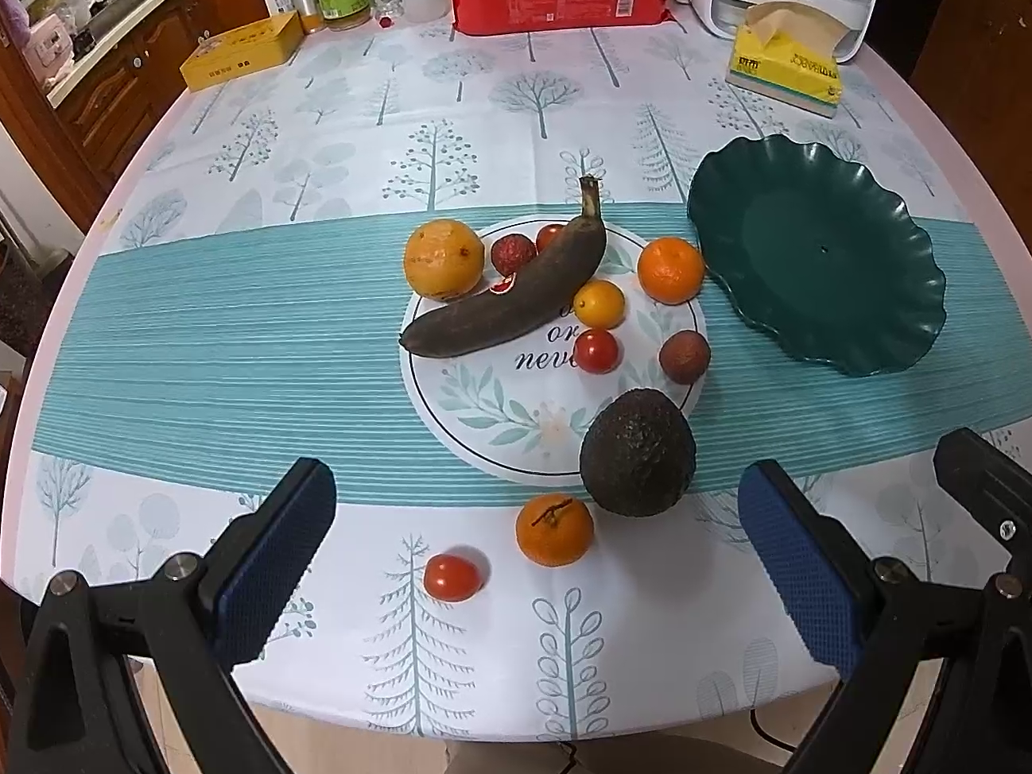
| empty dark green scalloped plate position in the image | (820, 257) |
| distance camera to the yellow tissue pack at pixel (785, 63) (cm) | 43 |
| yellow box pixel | (238, 50) |
